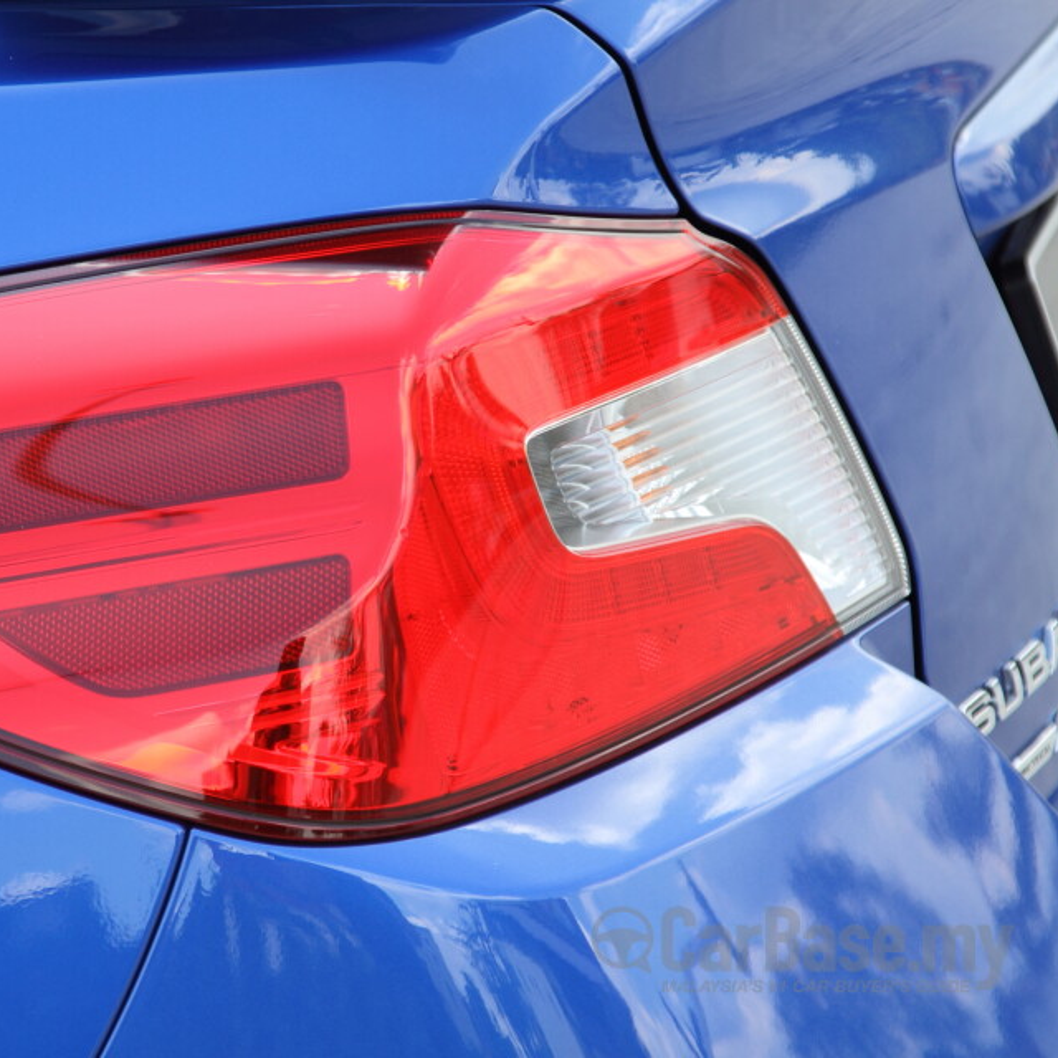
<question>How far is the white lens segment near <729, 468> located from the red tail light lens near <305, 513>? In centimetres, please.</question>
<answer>14.6 cm.</answer>
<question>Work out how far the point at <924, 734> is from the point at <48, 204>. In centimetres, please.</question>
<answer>32.5 cm.</answer>
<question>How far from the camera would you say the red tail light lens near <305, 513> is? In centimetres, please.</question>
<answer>67.3 cm.</answer>
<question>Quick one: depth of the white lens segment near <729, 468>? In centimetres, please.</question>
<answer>72.6 cm.</answer>
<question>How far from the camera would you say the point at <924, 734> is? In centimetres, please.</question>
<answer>73.2 cm.</answer>
